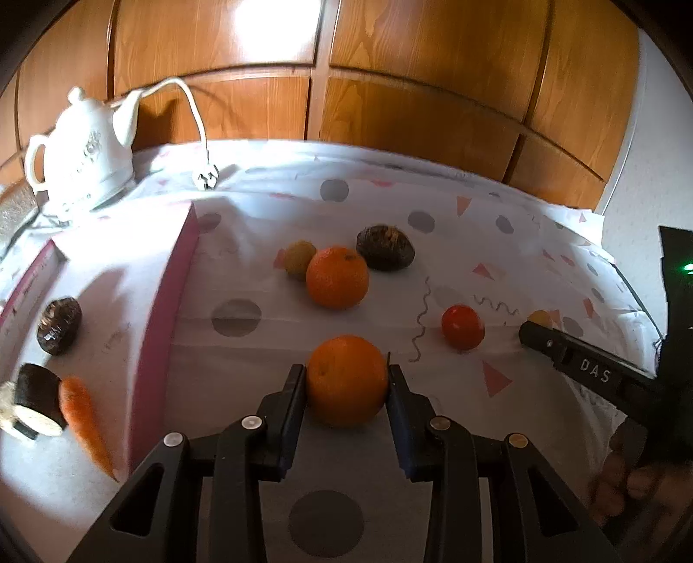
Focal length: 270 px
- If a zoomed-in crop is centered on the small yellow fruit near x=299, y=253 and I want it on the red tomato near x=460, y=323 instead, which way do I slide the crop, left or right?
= right
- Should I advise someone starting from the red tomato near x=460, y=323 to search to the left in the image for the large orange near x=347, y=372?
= yes
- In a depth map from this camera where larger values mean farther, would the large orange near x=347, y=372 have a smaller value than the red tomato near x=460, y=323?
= yes
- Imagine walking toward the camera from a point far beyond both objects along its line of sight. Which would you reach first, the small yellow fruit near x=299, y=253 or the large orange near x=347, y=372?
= the small yellow fruit
